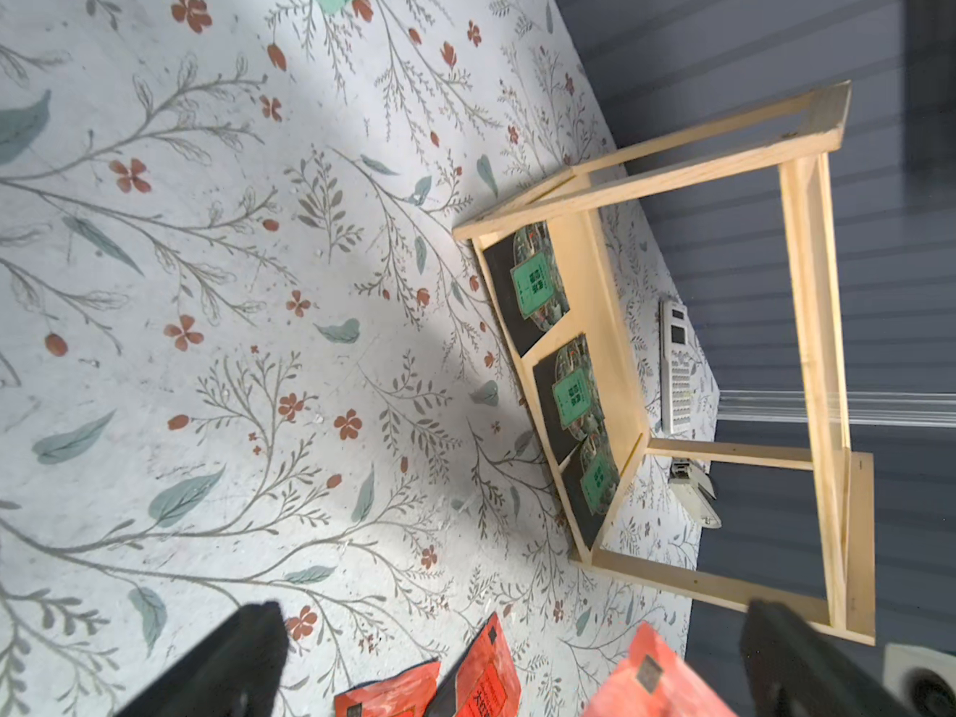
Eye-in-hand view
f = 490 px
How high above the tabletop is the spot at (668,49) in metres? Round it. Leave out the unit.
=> 0.08
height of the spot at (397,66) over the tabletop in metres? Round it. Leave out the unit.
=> 0.00
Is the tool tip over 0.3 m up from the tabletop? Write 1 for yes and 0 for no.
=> 0
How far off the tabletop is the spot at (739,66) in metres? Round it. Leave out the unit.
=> 0.14
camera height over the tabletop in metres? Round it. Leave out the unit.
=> 0.24
